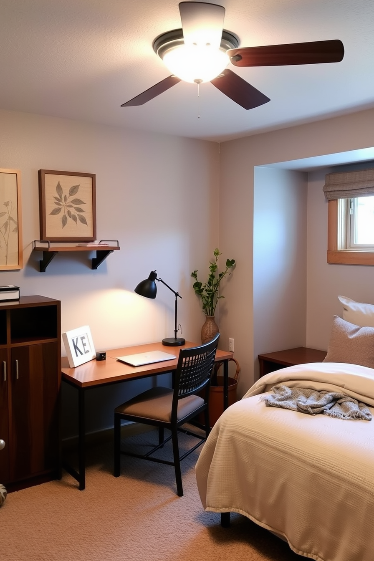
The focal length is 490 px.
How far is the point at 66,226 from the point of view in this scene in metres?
3.40

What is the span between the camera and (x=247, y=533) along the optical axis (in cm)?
254

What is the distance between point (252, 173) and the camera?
12.8 ft

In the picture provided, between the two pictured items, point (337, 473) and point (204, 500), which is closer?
point (337, 473)

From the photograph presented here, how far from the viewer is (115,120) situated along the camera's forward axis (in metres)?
3.43

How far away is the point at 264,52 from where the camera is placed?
69.1 inches

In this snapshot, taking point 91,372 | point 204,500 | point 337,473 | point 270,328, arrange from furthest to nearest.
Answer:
1. point 270,328
2. point 91,372
3. point 204,500
4. point 337,473

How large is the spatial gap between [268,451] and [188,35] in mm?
1787

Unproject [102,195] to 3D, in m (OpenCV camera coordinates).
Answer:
(-0.62, -0.62, 3.59)

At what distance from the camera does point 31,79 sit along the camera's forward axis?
2546mm

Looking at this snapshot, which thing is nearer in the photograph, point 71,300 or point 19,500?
point 19,500

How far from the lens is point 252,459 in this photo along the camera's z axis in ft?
7.66

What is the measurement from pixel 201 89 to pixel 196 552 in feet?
7.81

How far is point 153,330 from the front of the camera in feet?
12.8

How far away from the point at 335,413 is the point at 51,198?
2.25 m

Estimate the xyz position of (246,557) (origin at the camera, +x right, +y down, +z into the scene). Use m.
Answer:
(0.28, 1.33, 2.35)

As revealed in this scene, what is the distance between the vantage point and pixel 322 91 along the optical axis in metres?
2.69

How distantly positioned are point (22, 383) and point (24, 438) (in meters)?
0.33

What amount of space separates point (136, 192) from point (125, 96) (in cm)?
102

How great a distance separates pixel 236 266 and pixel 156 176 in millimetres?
980

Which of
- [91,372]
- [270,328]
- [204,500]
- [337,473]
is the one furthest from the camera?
[270,328]

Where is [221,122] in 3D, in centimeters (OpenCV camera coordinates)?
(24, -112, 346)

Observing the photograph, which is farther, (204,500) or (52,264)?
(52,264)
